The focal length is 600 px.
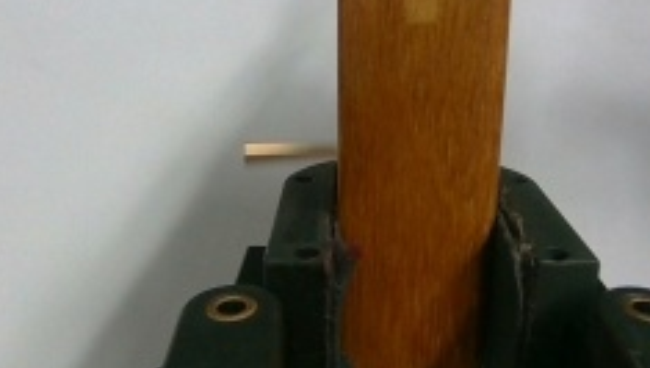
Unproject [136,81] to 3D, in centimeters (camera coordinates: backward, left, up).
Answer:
(-31.8, 9.8, 5.3)

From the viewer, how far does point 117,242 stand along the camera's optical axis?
10.27 inches

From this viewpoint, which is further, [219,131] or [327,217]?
[219,131]

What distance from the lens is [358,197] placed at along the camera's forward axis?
0.09 m

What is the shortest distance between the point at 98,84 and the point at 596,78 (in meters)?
0.28

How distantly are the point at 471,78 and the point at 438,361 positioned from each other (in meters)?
0.04

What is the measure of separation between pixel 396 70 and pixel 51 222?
0.735 ft

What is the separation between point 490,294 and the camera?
0.09 m

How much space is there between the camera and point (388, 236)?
0.09 meters

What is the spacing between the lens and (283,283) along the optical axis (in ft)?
0.26

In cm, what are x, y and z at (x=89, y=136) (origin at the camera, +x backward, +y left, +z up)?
(-29.3, 11.3, 2.2)

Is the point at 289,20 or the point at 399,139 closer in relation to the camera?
the point at 399,139

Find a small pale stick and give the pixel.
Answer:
(289, 150)

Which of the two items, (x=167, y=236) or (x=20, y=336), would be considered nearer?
(x=20, y=336)

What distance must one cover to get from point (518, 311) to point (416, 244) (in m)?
0.02

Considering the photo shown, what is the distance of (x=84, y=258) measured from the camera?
255 millimetres

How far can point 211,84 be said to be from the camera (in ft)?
1.06

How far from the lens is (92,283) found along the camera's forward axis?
0.815 ft
